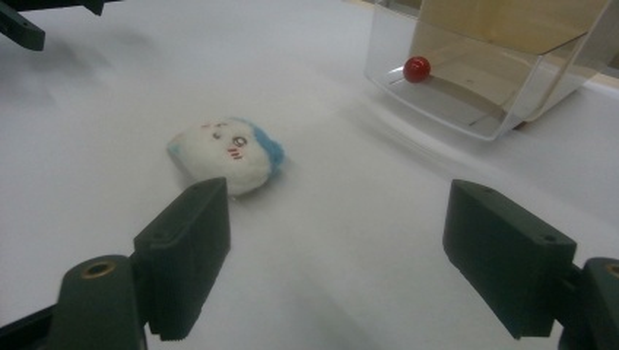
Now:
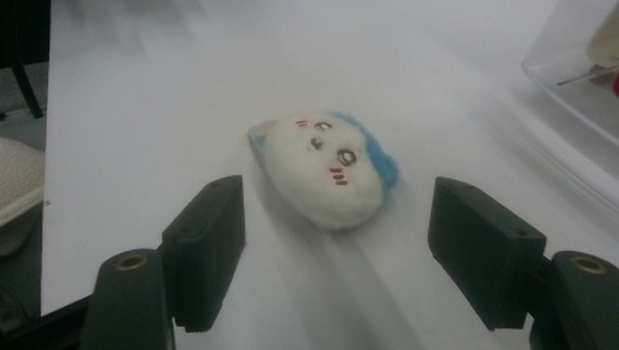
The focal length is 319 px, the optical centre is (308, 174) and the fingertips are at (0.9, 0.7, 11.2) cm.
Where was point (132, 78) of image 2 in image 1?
[49, 120]
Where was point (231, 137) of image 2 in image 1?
[151, 152]
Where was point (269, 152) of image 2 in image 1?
[183, 152]
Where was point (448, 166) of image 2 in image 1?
[327, 149]
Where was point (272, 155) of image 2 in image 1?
[185, 150]
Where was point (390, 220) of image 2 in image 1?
[285, 189]
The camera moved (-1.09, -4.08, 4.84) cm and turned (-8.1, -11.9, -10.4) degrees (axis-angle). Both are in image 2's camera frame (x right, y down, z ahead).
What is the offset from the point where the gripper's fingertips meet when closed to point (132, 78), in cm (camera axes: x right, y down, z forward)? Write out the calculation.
Same point in image 1: (49, 120)
Lens distortion: small
Corrected for the turn = (49, 120) rotated by (8.1, 11.9, 10.4) degrees = (152, 46)
Parallax in y = 46 - 78 = -32 px
Pixels from centre = 46 - 174 = -128 px
Depth = (focal length × move down - pixels from centre × move ahead) / parallax = (319 × (-4.08) - (-128) × 4.84) / (-32) = (-1301.52 - (-619.52)) / (-32) = -682 / (-32) = 21.3 cm
Right of the camera ≈ -12.0 cm
Down from the camera ≈ -6.5 cm
From the fingertips = (right, down, depth) - fingertips = (-12.0, -6.5, 21.3) - (0.9, 0.7, 11.2) = (-12.9, -7.2, 10.1) cm
Between the fingers? no
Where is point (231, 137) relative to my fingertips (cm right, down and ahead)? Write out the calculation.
Same point in image 1: (151, 152)
Lens distortion: small
Corrected for the turn = (151, 152) rotated by (8.1, 11.9, 10.4) degrees = (234, 88)
Parallax in y = 88 - 137 = -49 px
Pixels from centre = 88 - 174 = -86 px
Depth = (focal length × move down - pixels from centre × move ahead) / parallax = (319 × (-4.08) - (-86) × 4.84) / (-49) = (-1301.52 - (-416.24)) / (-49) = -885.28 / (-49) = 18.1 cm
Right of the camera = (x - centre x) × depth / focal length = (231 - 308) × 18.1 / 319 = -4.4 cm
Down from the camera = (y - centre y) × depth / focal length = (137 - 174) × 18.1 / 319 = -2.1 cm
From the fingertips = (right, down, depth) - fingertips = (-4.4, -2.1, 18.1) - (0.9, 0.7, 11.2) = (-5.3, -2.8, 6.9) cm
Between the fingers? no
